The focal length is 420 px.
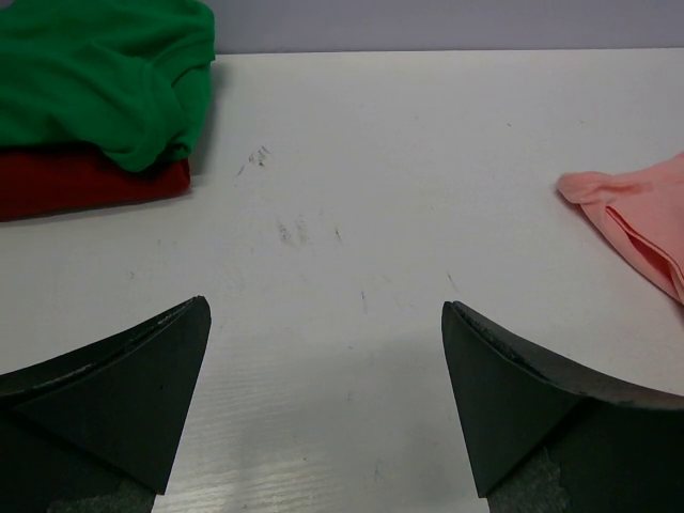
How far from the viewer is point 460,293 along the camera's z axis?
0.282 metres

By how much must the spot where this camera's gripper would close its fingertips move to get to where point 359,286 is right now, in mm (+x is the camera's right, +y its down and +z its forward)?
(19, 1, 130)

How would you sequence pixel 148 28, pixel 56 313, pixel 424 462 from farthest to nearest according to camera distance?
pixel 148 28, pixel 56 313, pixel 424 462

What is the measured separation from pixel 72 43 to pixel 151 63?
0.058 meters

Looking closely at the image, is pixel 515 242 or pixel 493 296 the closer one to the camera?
pixel 493 296

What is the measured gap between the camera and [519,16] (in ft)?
1.549

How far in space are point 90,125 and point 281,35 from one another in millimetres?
253

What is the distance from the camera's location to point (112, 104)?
276 mm

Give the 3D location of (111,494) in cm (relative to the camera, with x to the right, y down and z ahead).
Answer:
(-4.9, 5.0, 8.9)

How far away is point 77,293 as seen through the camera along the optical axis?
0.261 meters

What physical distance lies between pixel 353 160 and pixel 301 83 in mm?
124

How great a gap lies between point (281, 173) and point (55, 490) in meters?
0.290

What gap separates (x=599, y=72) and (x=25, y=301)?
1.973 feet

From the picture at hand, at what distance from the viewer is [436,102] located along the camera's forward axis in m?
0.421

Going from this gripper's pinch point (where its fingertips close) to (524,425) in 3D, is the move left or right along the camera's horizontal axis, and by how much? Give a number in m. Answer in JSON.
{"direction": "right", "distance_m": 0.043}

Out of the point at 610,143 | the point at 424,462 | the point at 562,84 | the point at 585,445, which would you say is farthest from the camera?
the point at 562,84

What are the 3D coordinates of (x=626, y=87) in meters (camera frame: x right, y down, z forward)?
(0.325, -0.195, 0.469)

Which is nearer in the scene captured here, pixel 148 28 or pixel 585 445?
pixel 585 445

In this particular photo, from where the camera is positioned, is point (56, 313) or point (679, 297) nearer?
point (56, 313)

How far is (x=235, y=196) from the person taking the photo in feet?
1.056

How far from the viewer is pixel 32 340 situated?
0.240 metres

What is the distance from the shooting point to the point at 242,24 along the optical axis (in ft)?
1.403

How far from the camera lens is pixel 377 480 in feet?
0.687

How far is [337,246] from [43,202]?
0.205 metres

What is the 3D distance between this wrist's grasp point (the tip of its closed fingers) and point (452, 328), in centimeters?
4.5

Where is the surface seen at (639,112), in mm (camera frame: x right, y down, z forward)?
(317, -155, 439)

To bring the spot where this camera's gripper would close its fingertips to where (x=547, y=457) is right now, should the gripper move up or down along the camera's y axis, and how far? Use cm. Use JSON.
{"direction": "down", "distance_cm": 1.8}
